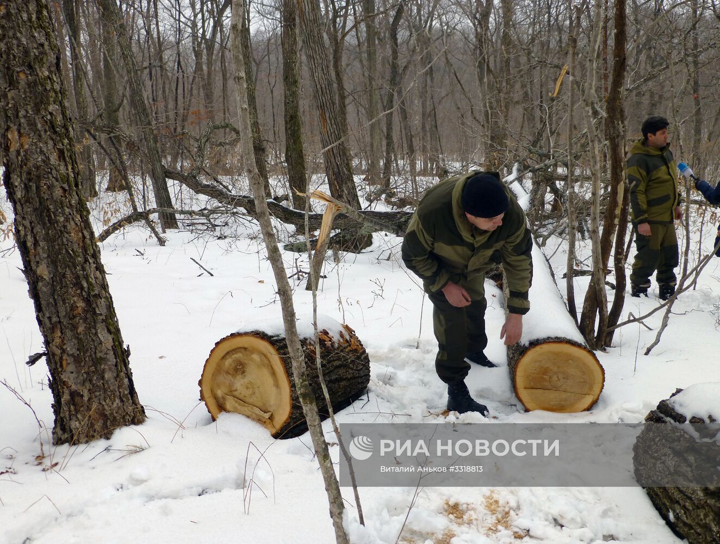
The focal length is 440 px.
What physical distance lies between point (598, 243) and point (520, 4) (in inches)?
386

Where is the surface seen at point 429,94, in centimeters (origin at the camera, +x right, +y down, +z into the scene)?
(264, -667, 1667)

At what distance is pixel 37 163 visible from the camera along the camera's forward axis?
1892 millimetres

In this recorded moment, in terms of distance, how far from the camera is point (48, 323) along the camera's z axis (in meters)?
2.05

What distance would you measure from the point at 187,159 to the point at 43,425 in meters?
10.4

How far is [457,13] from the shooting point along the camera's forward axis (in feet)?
34.6

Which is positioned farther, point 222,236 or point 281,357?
point 222,236

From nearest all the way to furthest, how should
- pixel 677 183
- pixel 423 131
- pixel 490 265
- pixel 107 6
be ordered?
1. pixel 490 265
2. pixel 677 183
3. pixel 107 6
4. pixel 423 131

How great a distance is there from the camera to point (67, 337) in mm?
2072

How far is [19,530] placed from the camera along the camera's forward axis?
1646 millimetres

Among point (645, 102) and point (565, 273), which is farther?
point (645, 102)

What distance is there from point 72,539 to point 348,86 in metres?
21.2

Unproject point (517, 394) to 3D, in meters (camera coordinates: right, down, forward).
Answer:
(0.93, 0.72, 2.60)

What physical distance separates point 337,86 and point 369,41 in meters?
4.34

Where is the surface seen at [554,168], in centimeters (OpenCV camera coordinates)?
(261, -139, 595)

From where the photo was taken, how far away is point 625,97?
2.79 m

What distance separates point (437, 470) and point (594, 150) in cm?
204

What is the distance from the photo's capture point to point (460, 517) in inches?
71.6

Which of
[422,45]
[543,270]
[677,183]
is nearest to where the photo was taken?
[543,270]

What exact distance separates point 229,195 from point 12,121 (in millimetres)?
4190

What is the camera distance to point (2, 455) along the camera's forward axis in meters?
2.11

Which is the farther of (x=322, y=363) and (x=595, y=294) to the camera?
(x=595, y=294)

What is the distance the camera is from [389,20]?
1356 cm
